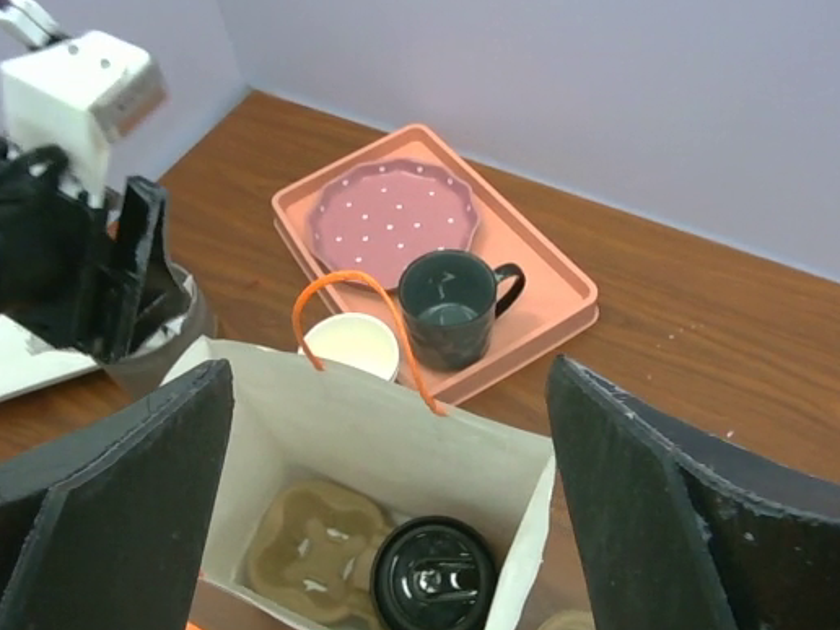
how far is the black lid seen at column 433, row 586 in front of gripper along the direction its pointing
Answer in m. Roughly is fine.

0.04

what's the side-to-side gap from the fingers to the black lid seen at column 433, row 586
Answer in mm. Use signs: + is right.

+27

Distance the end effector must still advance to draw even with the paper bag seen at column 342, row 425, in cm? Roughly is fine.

12

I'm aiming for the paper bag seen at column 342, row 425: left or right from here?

left

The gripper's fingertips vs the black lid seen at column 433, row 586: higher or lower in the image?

higher

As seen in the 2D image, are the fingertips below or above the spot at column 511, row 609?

above

